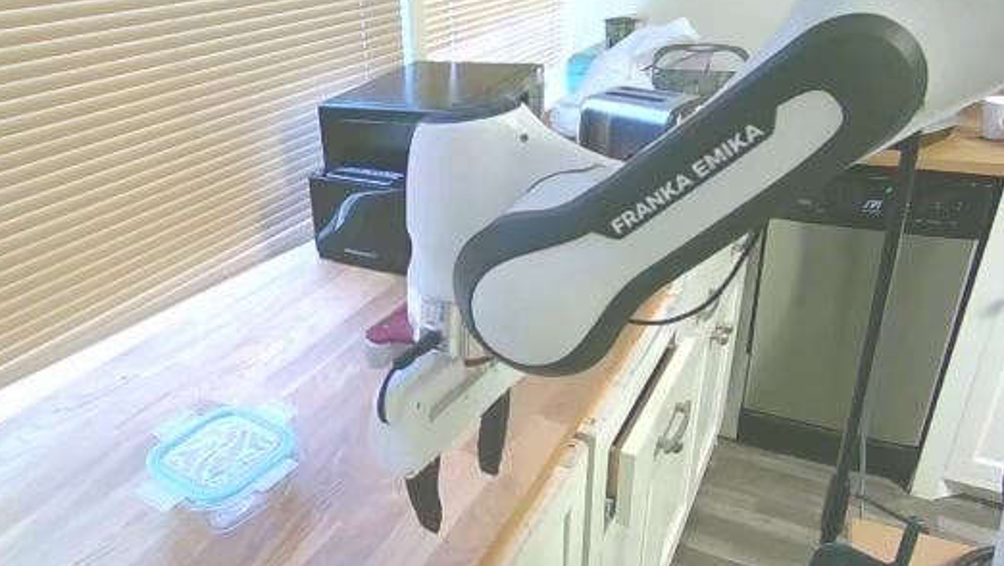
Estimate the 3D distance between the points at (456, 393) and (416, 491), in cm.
10.0
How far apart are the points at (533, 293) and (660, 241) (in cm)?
6.9
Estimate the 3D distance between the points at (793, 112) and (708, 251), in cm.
7.3
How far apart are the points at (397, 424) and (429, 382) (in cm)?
3.7
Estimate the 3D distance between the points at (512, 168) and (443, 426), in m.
0.20
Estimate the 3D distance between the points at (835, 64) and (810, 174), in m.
0.05
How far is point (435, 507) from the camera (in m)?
0.62
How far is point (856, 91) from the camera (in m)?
0.33
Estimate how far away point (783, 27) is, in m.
0.36
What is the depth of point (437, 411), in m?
0.56
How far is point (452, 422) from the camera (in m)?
0.58
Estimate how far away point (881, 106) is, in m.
0.33
